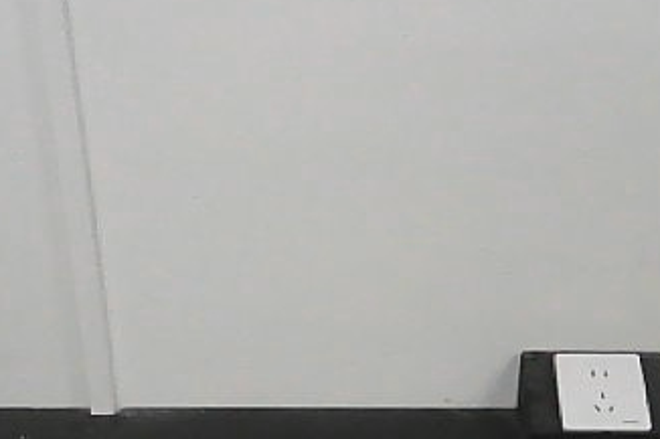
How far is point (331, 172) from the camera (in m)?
0.947
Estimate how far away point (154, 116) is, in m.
0.924
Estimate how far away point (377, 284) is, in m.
0.998
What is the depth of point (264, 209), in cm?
96.4
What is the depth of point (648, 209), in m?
0.957
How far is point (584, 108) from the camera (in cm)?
91.9
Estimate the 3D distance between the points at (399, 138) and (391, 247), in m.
0.109
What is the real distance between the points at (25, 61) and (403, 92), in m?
0.348
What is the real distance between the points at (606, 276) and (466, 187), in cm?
16.8
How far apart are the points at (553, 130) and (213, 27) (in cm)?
32.4
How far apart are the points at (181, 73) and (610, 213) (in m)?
0.425
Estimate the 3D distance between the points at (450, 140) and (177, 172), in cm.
26.1
